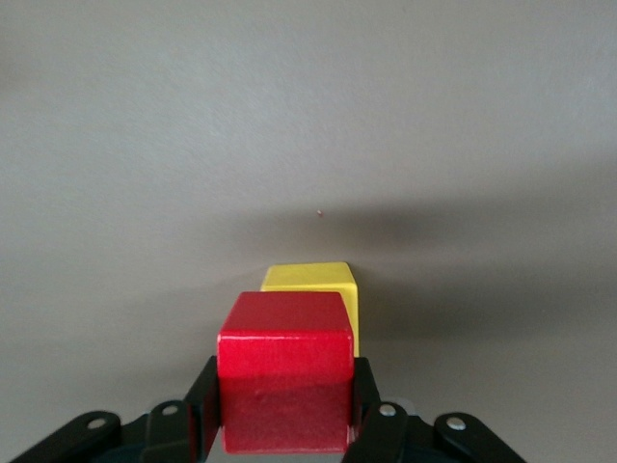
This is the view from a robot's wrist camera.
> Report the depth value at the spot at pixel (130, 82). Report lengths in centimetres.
21.9 centimetres
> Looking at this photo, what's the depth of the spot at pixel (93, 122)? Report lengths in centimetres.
22.3 centimetres
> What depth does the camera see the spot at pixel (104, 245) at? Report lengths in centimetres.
23.6 centimetres
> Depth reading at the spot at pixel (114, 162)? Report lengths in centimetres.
22.7 centimetres
